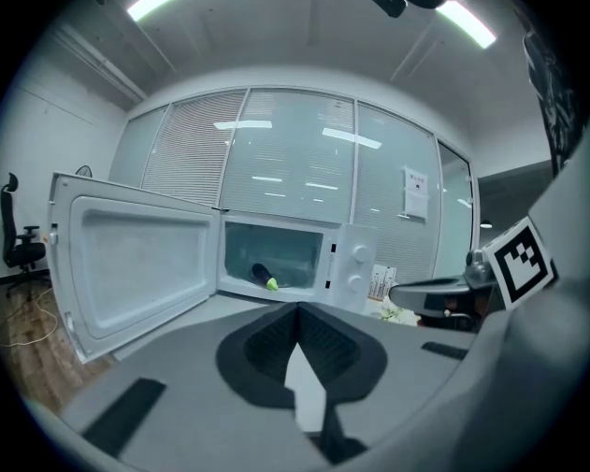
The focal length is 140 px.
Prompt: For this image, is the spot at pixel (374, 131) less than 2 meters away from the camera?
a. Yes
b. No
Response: a. Yes

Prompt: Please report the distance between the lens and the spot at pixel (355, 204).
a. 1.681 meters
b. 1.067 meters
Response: b. 1.067 meters

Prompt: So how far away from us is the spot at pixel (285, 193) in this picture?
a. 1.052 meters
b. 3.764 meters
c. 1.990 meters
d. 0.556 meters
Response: a. 1.052 meters

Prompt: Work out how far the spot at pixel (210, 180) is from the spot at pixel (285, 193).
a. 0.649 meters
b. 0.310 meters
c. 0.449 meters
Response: a. 0.649 meters

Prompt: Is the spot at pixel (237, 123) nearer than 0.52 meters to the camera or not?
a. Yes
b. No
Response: b. No

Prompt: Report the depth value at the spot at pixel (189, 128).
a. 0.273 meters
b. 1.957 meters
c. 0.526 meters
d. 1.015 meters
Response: d. 1.015 meters

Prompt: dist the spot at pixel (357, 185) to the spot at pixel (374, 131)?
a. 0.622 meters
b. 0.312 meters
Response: a. 0.622 meters

